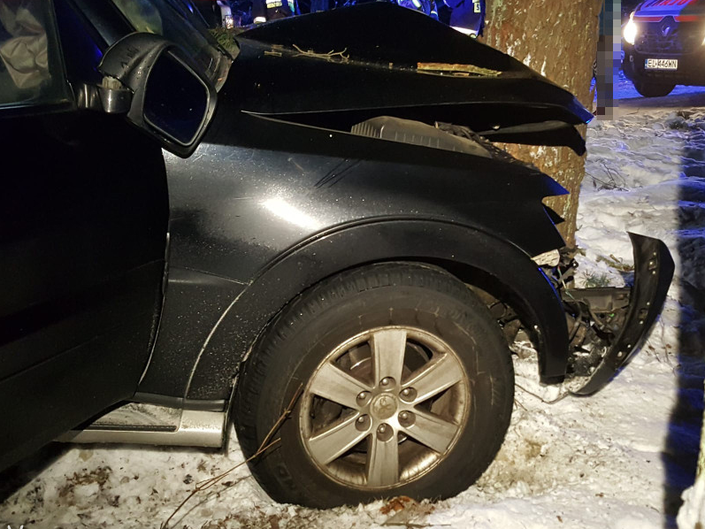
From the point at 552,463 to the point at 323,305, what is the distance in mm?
1294

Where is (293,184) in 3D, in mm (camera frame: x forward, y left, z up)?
(2245, 192, 260)

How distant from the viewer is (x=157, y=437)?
7.59 ft

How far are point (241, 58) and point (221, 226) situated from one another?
0.73 meters

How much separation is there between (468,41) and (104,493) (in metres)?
2.39

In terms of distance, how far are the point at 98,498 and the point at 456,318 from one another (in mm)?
1573

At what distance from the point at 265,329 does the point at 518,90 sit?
1346 millimetres

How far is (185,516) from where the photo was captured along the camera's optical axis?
2629 mm

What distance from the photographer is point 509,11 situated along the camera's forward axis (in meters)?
3.73

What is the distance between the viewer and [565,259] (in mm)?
3023

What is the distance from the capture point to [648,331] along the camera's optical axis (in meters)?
2.74

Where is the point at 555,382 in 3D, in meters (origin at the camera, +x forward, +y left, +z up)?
(2.83, -0.84, -0.49)

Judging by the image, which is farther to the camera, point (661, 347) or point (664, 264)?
point (661, 347)

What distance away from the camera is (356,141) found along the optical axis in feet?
7.64

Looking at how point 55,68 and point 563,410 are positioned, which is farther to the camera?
point 563,410

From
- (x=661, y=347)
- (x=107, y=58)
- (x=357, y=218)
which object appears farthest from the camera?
(x=661, y=347)

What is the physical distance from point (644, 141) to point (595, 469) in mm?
5505

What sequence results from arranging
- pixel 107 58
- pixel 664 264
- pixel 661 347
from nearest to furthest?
pixel 107 58 < pixel 664 264 < pixel 661 347

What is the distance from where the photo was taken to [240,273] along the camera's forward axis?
2260 millimetres

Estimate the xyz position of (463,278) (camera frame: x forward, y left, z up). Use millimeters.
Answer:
(2732, -441, -55)

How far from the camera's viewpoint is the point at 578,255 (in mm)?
4747

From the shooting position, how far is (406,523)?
8.15ft

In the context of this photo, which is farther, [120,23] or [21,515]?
[21,515]
